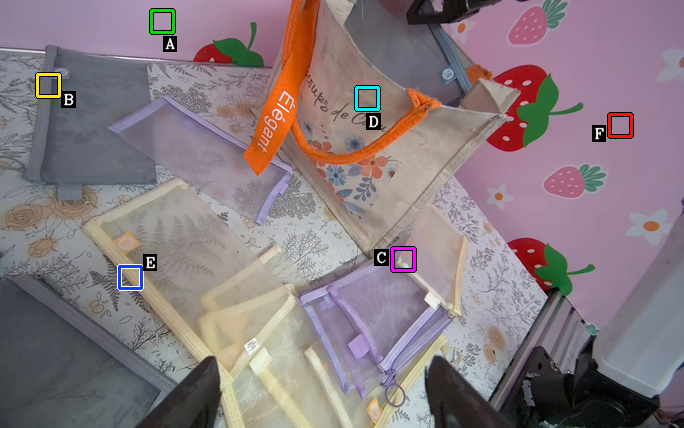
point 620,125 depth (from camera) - 51 cm
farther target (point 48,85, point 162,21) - point 162,21
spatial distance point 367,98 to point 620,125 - 53 cm
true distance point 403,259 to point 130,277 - 36 cm
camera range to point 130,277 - 27 cm
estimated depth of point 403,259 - 42 cm
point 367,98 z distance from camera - 28 cm
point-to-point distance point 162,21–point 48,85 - 18 cm
